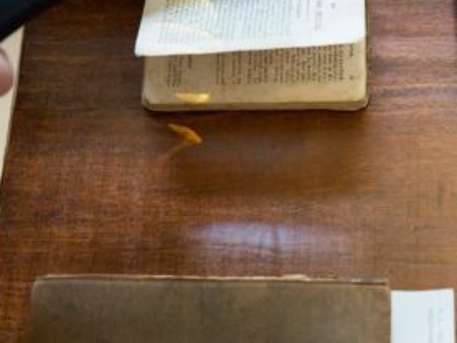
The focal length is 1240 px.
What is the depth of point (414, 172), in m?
0.766
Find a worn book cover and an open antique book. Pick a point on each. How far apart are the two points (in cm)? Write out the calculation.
Worn book cover: pixel (207, 309), depth ≈ 71.4 cm
Open antique book: pixel (274, 18), depth ≈ 77.3 cm
Difference across the image ≈ 17.4 cm
Depth difference = 77.3 − 71.4 = 5.9 cm
Distance = √(difference across the image² + depth difference²) = √(17.4² + 5.9²) = 18.4 cm
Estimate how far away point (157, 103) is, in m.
0.773
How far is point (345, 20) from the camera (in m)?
0.767
